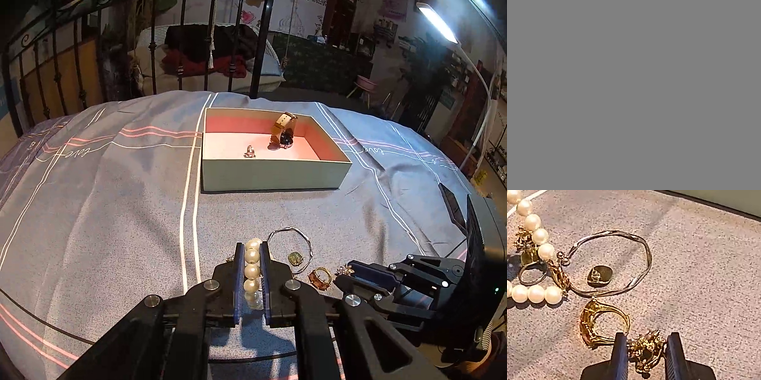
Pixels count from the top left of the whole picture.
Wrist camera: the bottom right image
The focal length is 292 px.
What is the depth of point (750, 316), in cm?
13.7
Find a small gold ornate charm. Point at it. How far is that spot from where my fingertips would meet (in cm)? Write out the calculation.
Where the fingertips would meet: pixel (647, 347), depth ≈ 12.9 cm
Small gold ornate charm: pixel (646, 351), depth ≈ 12.5 cm
Ahead = object depth - fingertip depth = 12.5 - 12.9 = -0.4 cm
Right of the fingertips ≈ 0.0 cm
Down from the fingertips ≈ 0.1 cm
Straight-line distance = sqrt(ahead^2 + right^2 + down^2) = sqrt((-0.4)^2 + 0.0^2 + 0.1^2) = 0.4 cm
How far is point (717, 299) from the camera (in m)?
0.147
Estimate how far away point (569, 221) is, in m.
0.196
